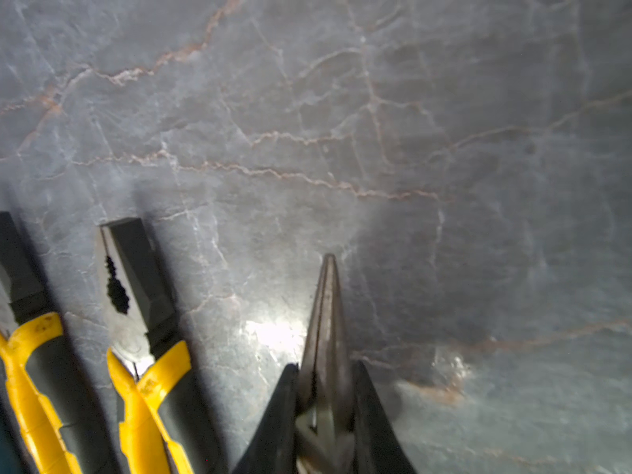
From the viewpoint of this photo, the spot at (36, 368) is 5.5 in away.
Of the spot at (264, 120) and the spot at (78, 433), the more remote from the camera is the spot at (78, 433).
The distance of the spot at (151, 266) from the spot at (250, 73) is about 3.1 in.
